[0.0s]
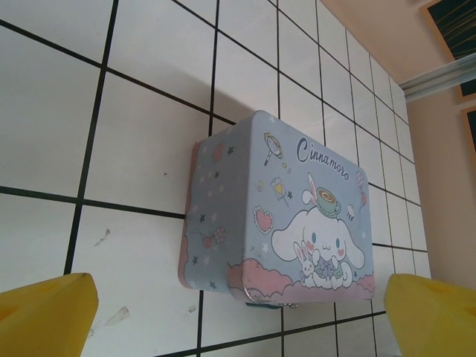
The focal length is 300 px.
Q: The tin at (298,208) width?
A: 5.1 inches.
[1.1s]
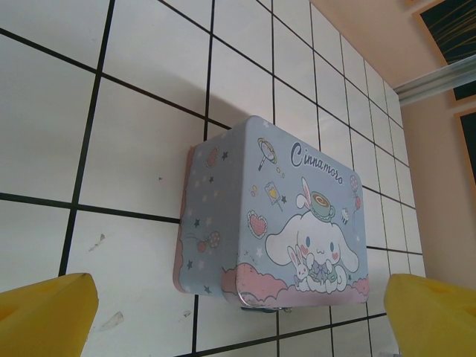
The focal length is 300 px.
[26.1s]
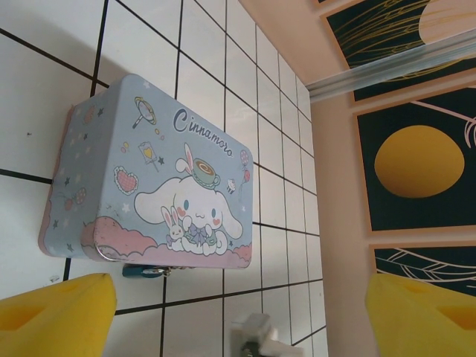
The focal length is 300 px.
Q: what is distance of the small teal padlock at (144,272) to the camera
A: 9.6 inches.
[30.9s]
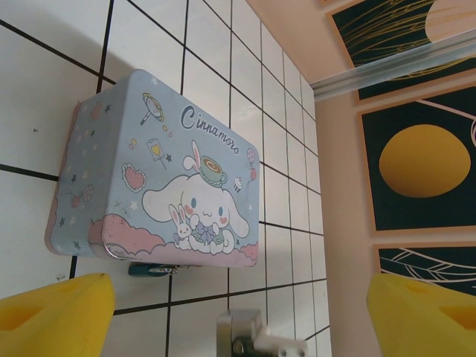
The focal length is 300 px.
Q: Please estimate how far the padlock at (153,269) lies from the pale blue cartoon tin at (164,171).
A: 3.5 inches.
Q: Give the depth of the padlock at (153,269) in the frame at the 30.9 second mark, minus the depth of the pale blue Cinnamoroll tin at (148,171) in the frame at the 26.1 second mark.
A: 1.5 inches.
